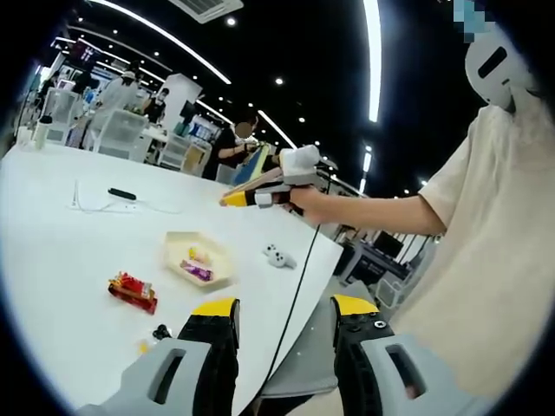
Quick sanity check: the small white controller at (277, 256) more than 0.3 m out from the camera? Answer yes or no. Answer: yes
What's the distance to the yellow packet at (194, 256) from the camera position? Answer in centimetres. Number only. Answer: 44.8
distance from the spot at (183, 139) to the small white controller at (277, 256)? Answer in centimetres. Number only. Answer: 298.5
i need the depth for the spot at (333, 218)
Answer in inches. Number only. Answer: 14.1
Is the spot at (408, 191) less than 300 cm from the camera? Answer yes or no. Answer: no
